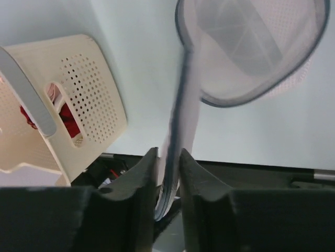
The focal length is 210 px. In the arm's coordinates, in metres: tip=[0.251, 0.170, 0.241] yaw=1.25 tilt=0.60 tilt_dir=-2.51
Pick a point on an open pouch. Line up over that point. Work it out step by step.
Open pouch: at (252, 47)
Spot straight below the gripper: (237, 68)
Offset right in the image: about 0.016 m
Offset up in the image: about 0.033 m
Image right, in the arm's axes = (cos(yaw), sin(yaw)) = (cos(1.25), sin(1.25)) = (0.315, 0.949)
Image up, in the arm's axes = (-sin(yaw), cos(yaw)) = (-0.949, 0.315)
Move = offset right * image right + offset up * image up = 0.016 * (0.315, 0.949) + 0.033 * (-0.949, 0.315) = (-0.026, 0.026) m
Goal = tip + move = (0.251, 0.170) + (-0.026, 0.026) = (0.225, 0.196) m
Distance to move = sqrt((-0.026)^2 + 0.026^2) = 0.037 m
Lined up already (within 0.02 m)? 0.037 >= 0.02, so no
